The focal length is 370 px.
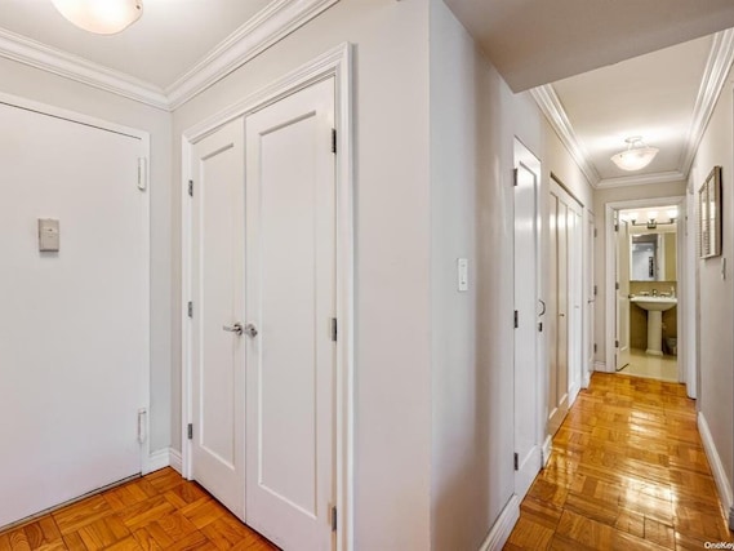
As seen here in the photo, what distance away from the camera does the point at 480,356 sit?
1.52 metres

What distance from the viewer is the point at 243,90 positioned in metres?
1.76

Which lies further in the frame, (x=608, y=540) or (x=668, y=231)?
(x=668, y=231)

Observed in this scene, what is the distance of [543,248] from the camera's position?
2402 mm

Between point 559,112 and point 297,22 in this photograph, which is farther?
point 559,112

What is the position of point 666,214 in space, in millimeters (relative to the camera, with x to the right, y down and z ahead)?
(4425, -899, 5683)

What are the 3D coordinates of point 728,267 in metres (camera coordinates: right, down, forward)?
(1.82, -0.04, 1.95)

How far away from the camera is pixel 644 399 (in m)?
3.66

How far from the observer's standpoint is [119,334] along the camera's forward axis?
201 cm

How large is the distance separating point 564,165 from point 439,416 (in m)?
2.62

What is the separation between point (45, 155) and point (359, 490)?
2.12 meters

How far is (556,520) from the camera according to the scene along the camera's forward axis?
1865mm

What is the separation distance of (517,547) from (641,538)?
589 mm

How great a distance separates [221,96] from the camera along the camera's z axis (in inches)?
74.4

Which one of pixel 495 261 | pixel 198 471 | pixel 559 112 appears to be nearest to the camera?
pixel 495 261

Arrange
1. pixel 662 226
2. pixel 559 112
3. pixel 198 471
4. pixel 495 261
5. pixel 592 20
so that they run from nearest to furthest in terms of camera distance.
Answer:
pixel 592 20, pixel 495 261, pixel 198 471, pixel 559 112, pixel 662 226

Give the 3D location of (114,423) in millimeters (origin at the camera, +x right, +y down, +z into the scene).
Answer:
(-1418, 831, 1991)

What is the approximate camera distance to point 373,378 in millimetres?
1287

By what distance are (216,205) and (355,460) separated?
1412 mm

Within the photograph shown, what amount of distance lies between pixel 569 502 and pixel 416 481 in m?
1.35

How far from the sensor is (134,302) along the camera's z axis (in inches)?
81.5

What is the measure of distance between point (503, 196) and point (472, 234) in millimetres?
435
